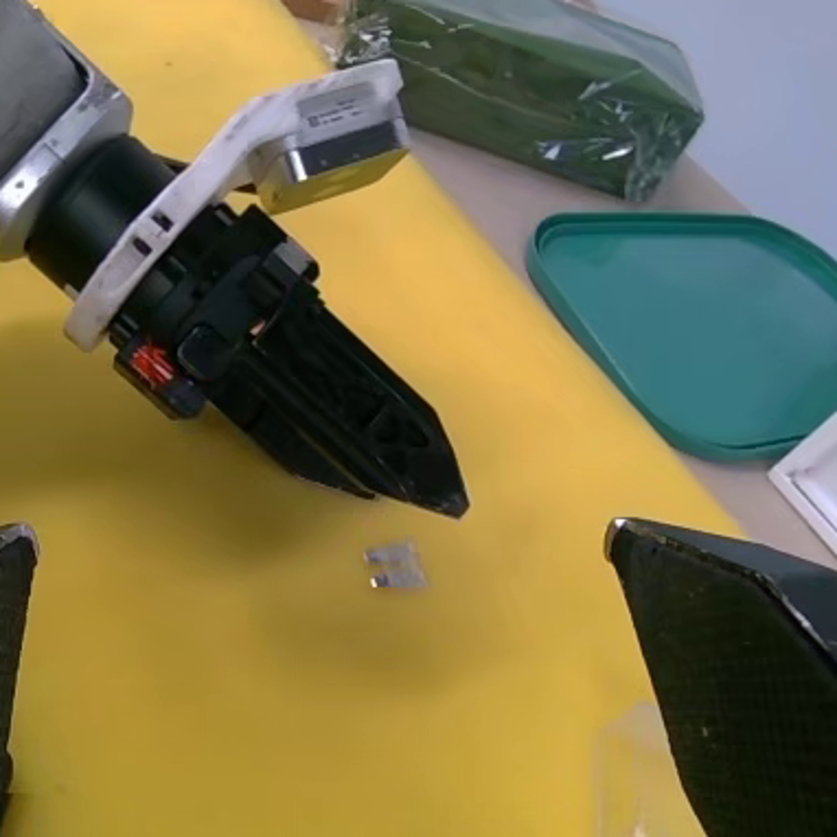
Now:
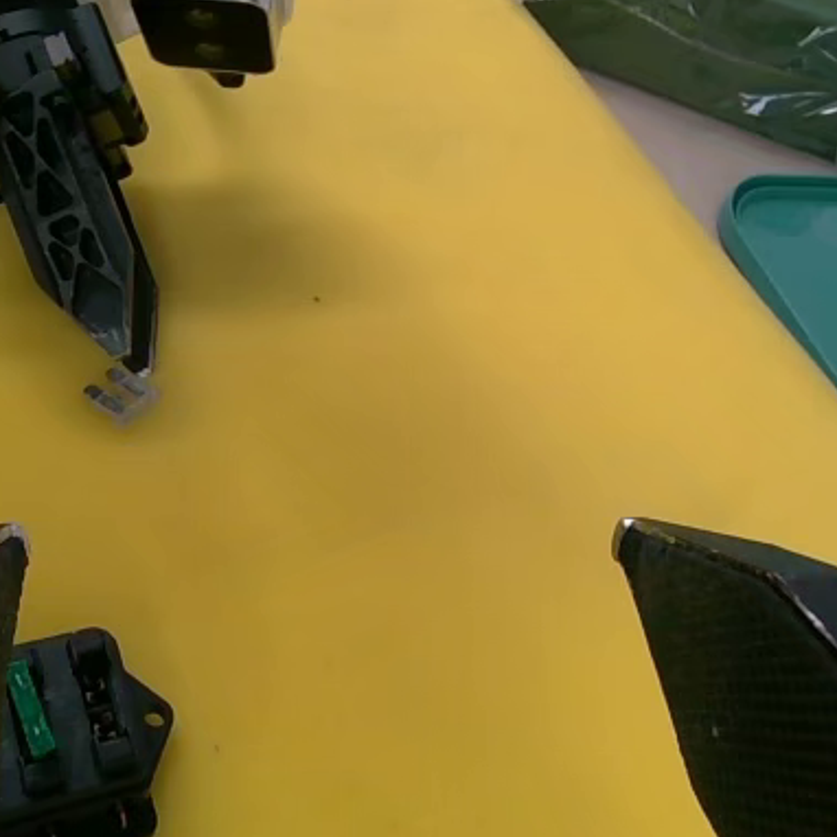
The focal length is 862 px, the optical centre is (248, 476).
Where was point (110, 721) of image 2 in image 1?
out of view
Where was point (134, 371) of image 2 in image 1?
moved
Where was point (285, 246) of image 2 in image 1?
hidden
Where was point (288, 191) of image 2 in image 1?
hidden
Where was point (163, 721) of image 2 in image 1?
[7, 771]
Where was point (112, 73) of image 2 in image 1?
moved
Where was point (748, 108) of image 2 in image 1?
[544, 153]
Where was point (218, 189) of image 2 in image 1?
hidden
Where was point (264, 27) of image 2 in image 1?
moved
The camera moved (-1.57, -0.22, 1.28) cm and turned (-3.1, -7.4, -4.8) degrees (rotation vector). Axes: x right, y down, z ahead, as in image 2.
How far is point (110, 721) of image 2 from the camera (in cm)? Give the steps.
Match in image 1: out of view, so can't triangulate
Depth ≈ 17.8 cm
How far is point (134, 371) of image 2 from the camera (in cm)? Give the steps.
Match in image 1: it moved, so can't triangulate
Depth ≈ 25.4 cm
